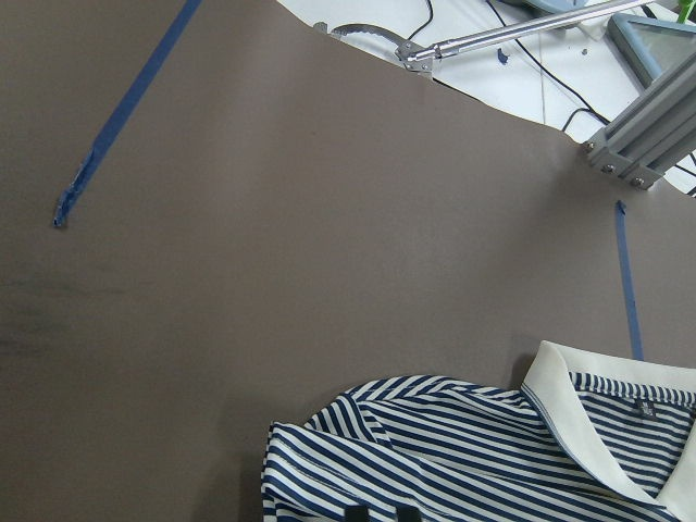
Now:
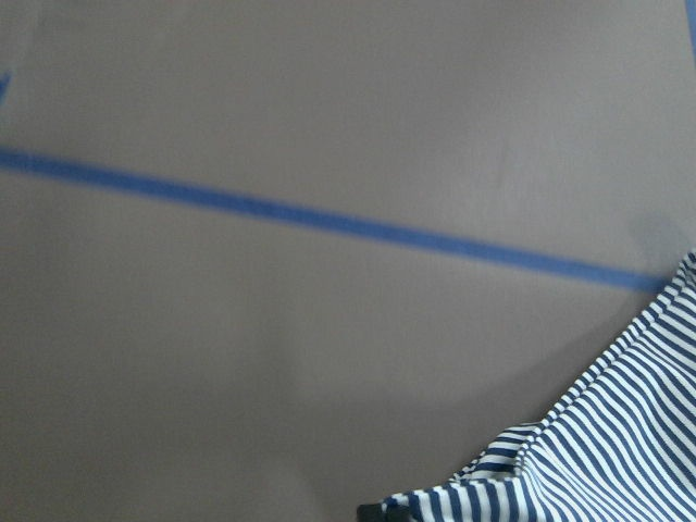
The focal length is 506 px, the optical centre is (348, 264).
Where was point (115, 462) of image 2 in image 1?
out of view
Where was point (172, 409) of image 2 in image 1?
out of view
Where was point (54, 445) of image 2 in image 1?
out of view
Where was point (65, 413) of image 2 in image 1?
out of view
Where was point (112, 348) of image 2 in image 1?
out of view
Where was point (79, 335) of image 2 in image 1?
out of view
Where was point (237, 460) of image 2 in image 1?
out of view
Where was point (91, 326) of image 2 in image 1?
out of view
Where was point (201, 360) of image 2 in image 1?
out of view
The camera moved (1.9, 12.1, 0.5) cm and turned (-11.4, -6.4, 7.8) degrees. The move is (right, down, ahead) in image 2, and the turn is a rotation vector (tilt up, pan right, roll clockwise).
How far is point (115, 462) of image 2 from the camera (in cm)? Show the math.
Same point in image 1: out of view, so can't triangulate
Depth ~ 20.0 cm
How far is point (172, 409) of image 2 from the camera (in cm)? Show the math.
Same point in image 1: out of view, so can't triangulate
Depth ~ 21.0 cm
